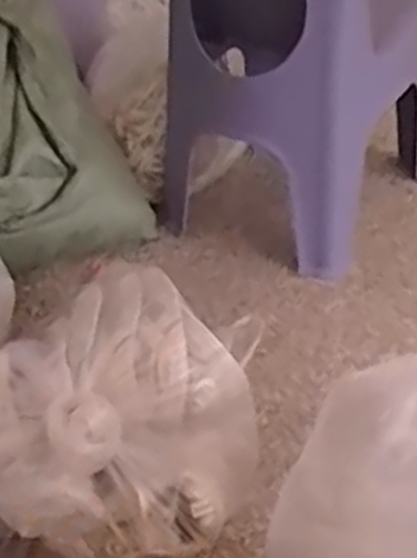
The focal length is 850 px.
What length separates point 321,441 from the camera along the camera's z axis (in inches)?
27.78

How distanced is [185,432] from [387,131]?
0.835m

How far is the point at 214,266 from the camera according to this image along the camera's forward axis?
1.389 m

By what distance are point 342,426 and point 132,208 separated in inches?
29.83

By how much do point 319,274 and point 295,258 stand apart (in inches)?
1.87

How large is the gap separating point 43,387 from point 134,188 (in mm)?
543

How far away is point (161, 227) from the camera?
57.58 inches

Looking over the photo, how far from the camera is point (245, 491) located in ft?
3.412

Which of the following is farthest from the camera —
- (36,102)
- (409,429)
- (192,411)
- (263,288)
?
(263,288)

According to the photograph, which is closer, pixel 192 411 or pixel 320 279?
pixel 192 411

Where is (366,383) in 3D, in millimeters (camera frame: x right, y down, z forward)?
(131, 87, 713)

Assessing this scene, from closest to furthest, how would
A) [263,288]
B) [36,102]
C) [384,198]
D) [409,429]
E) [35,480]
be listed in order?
[409,429] < [35,480] < [36,102] < [263,288] < [384,198]

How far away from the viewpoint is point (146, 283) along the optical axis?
1.021m

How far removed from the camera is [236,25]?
138.3cm

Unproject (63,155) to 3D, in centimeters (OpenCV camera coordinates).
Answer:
(-20.8, -17.5, 123.2)

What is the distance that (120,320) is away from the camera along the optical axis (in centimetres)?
94.8

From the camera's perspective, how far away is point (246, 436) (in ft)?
3.293

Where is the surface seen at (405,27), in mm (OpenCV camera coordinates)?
(287, -366, 1336)

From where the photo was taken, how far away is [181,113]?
4.436 ft

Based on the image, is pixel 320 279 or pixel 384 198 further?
pixel 384 198

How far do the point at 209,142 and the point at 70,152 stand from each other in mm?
257

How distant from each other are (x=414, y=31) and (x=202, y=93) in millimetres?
328

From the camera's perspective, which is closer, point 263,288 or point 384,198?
point 263,288
